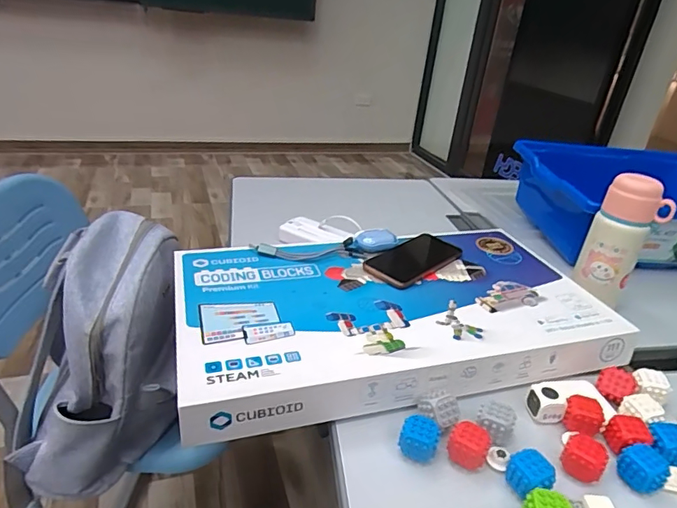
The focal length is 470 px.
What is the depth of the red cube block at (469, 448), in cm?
45.6
